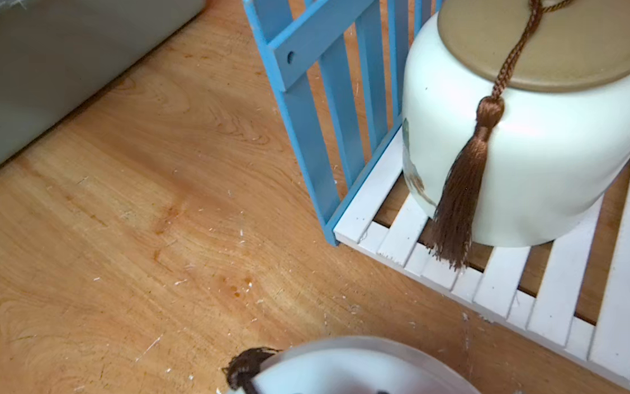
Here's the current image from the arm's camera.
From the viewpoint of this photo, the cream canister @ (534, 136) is 159 mm away.
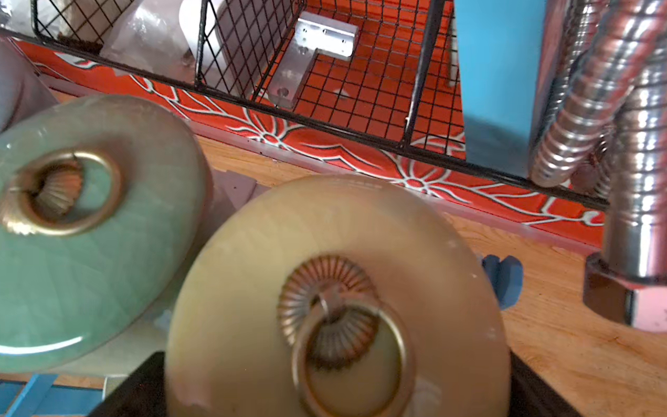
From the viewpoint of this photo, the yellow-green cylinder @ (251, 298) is 77 mm away.
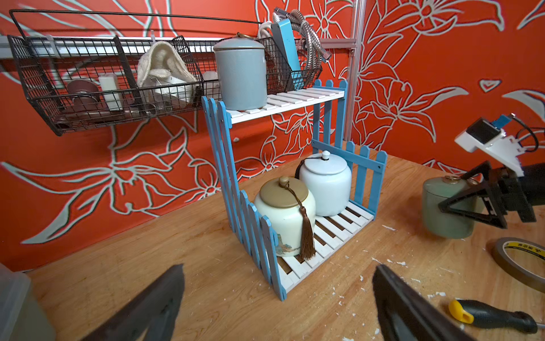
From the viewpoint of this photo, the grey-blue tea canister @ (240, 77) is 281 mm away.
